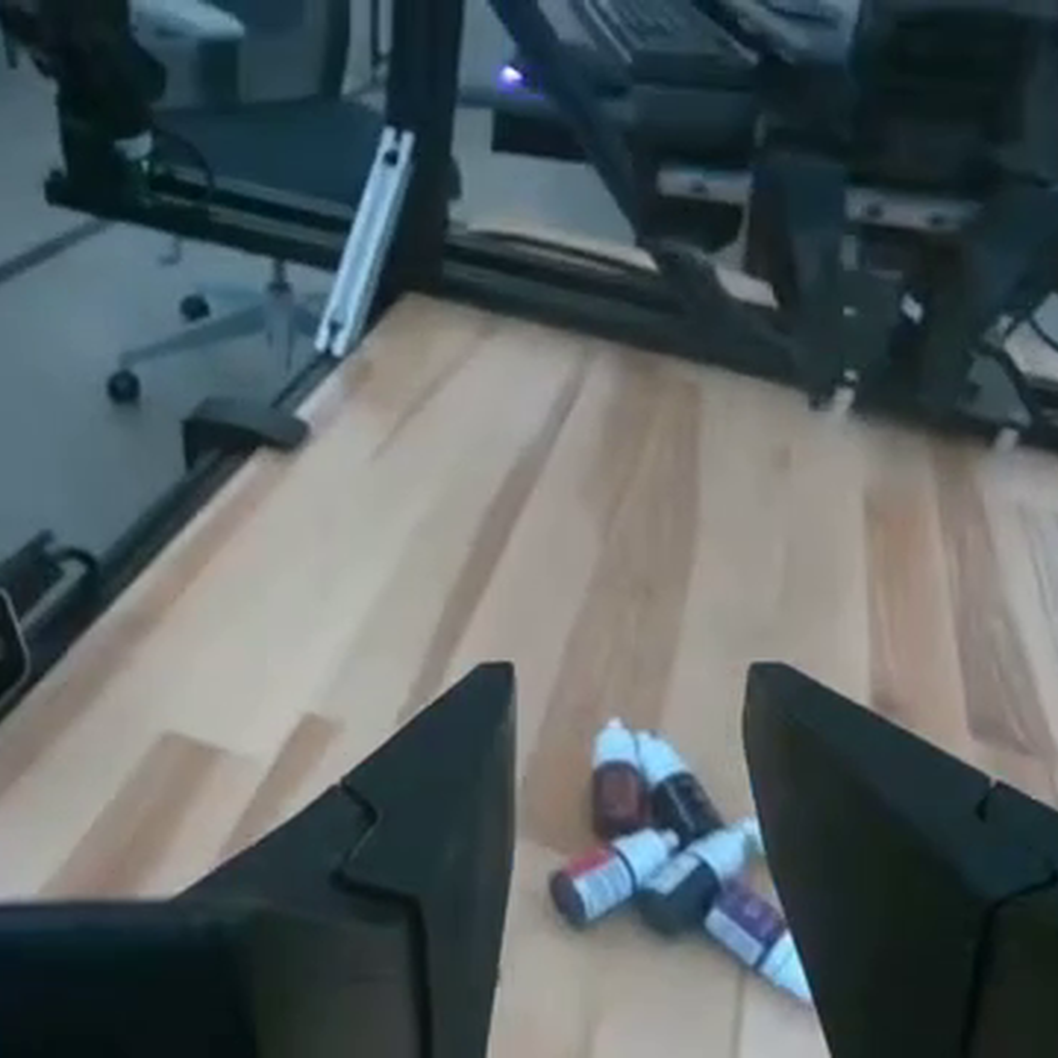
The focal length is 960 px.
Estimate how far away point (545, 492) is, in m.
0.51
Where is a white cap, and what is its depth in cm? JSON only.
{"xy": [618, 750], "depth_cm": 35.6}
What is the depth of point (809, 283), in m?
0.30
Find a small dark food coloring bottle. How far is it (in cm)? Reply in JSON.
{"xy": [686, 812], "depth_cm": 33.8}
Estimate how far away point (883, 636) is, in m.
0.45
